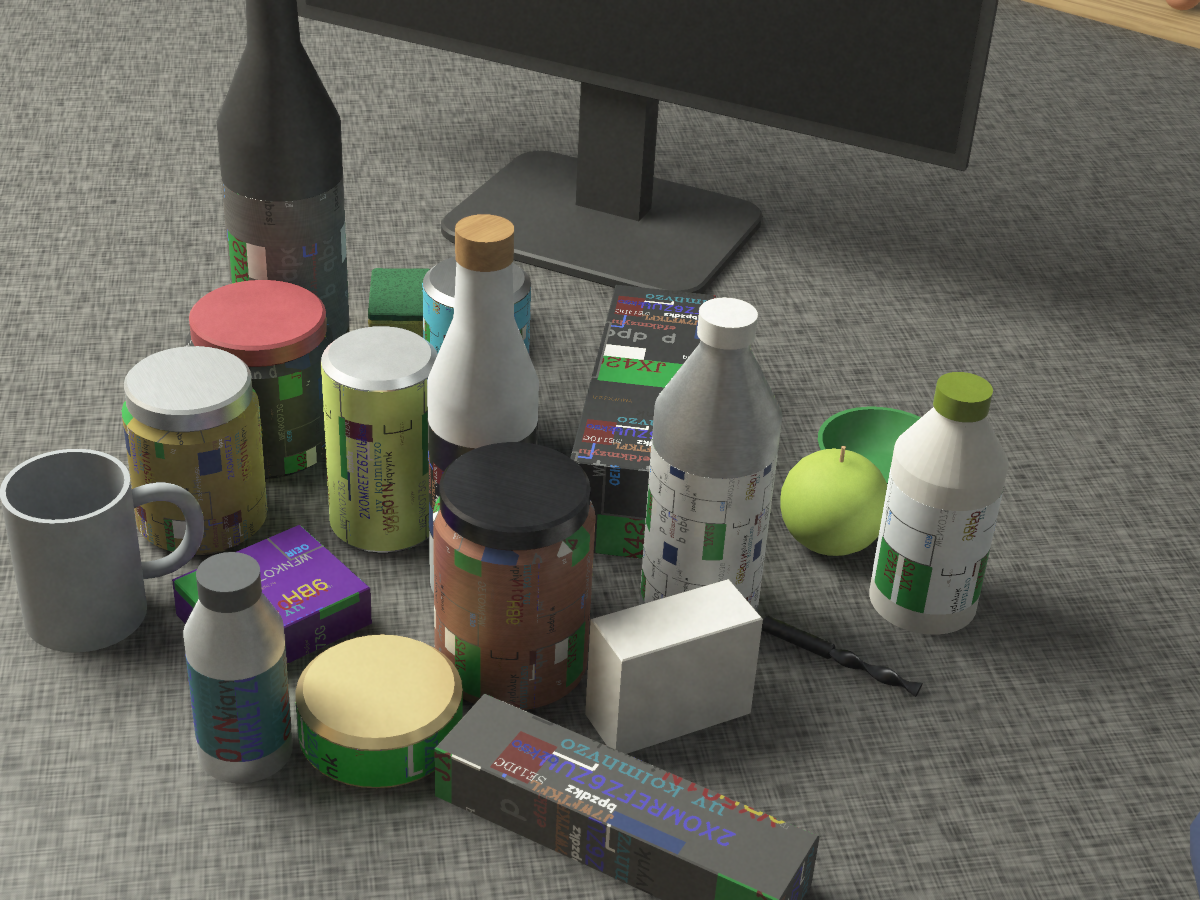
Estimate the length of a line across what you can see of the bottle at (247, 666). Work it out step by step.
Physical span ≈ 4.7 cm
Endpoints: (188, 672), (286, 663)
Span in pixels = sqrt((286 - 188)^2 + (672 - 663)^2) = 98 px
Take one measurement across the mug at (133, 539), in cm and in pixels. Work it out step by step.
Physical span ≈ 10.3 cm
Endpoints: (12, 562), (203, 526)
Span in pixels = sqrt((203 - 12)^2 + (562 - 526)^2) = 194 px
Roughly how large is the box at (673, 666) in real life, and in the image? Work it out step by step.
Physical span ≈ 9.4 cm
Endpoints: (586, 692), (759, 642)
Span in pixels = sqrt((759 - 586)^2 + (692 - 642)^2) = 180 px
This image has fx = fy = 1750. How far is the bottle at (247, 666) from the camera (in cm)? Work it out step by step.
Distance = focal length * physical span / span in pixels = 1750 * 4.7 / 98 = 83.9 cm
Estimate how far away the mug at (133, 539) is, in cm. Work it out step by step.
Distance = focal length * physical span / span in pixels = 1750 * 10.3 / 194 = 92.9 cm
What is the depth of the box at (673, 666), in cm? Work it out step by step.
Distance = focal length * physical span / span in pixels = 1750 * 9.4 / 180 = 91.4 cm
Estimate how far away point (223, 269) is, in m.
1.305
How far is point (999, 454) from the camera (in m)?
0.954
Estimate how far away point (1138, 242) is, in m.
1.408
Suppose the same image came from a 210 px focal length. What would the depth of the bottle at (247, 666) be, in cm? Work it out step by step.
Distance = focal length * physical span / span in pixels = 210 * 4.7 / 98 = 10.1 cm
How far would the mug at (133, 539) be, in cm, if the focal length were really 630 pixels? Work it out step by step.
Distance = focal length * physical span / span in pixels = 630 * 10.3 / 194 = 33.4 cm
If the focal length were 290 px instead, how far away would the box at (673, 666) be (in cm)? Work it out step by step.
Distance = focal length * physical span / span in pixels = 290 * 9.4 / 180 = 15.1 cm
